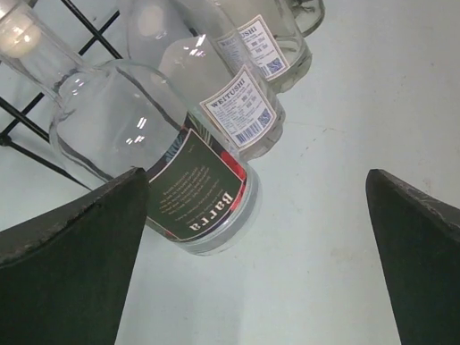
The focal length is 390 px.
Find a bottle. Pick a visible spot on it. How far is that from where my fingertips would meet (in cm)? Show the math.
Where the fingertips would meet: at (253, 177), depth ≈ 14.9 cm
Bottle: at (124, 126), depth ≈ 23.7 cm
Forward = object depth - fingertip depth = 23.7 - 14.9 = 8.8 cm
Right of the fingertips ≈ -8.1 cm
Down from the fingertips ≈ -2.1 cm
Total distance = √(forward² + right² + down²) = √(8.8² + (-8.1)² + (-2.1)²) = 12.1 cm
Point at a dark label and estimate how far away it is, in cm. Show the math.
Location: (197, 181)
Edge pixels: (160, 233), (223, 147)
Apparent size = √((223 - 160)² + (233 - 147)²) = 107 px
Real size ≈ 7.8 cm
Depth = focal length × real size / apparent size = 390 × 7.8 / 107 = 28.4 cm
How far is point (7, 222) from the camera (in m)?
0.34
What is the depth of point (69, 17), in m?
0.45
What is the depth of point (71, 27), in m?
0.45
